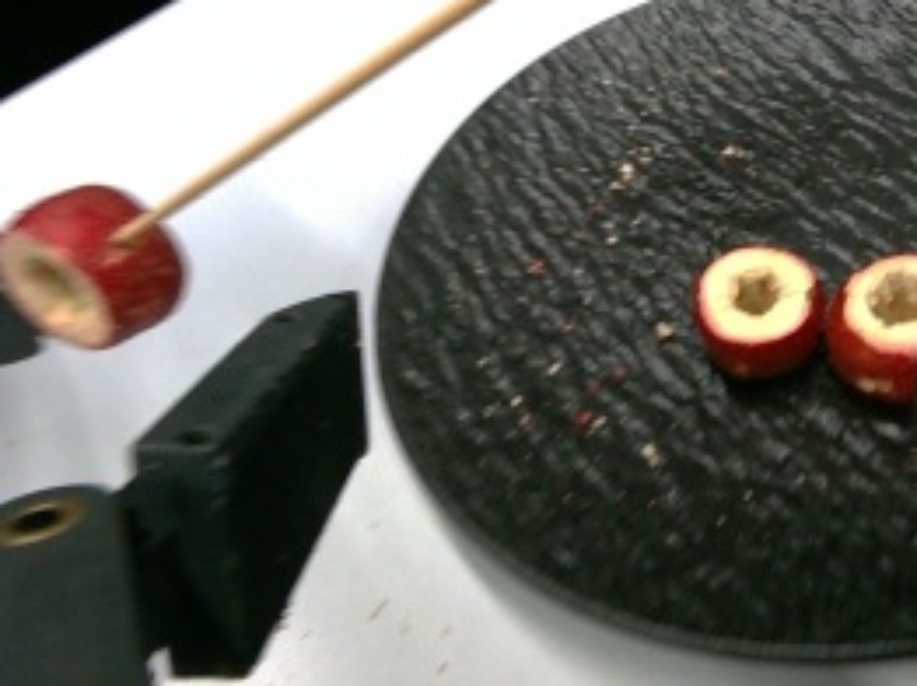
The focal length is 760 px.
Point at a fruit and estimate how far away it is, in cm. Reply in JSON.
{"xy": [92, 288], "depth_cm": 12.9}
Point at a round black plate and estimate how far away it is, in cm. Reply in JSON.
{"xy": [848, 113], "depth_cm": 21.4}
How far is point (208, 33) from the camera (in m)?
0.41
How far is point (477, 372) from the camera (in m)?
0.19
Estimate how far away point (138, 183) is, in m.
0.33
